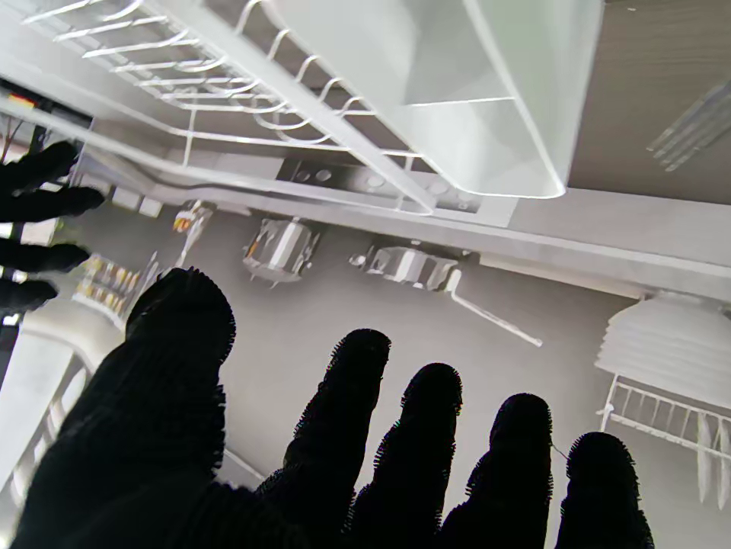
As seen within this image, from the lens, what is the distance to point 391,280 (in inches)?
20.08

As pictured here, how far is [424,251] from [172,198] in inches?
23.75

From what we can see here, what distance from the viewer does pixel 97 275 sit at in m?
0.93

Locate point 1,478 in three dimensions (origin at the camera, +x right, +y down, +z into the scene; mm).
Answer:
(-770, 431, 863)

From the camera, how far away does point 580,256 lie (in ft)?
1.35

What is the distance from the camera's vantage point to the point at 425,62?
16.6cm

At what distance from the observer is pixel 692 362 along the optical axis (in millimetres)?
335

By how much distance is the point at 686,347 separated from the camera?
1.120ft

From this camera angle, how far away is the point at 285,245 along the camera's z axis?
2.069 feet

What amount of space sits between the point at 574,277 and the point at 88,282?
3.243 feet

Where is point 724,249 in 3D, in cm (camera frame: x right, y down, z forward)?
(31.1, -2.1, 35.3)

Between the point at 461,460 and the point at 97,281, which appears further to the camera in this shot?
the point at 97,281

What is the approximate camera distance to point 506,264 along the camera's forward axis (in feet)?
1.46

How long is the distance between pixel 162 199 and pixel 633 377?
89.0cm

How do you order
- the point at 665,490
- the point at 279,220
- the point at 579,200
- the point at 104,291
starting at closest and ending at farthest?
1. the point at 665,490
2. the point at 579,200
3. the point at 279,220
4. the point at 104,291

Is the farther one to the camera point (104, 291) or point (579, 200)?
point (104, 291)

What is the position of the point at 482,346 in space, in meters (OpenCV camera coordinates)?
(0.121, 0.075, 0.427)

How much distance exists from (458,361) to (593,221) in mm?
196

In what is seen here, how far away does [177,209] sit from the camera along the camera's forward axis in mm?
847

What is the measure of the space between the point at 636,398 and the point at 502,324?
0.430ft

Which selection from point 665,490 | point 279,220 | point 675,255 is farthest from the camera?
point 279,220

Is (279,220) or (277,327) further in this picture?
(279,220)

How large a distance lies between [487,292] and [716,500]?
0.25 m
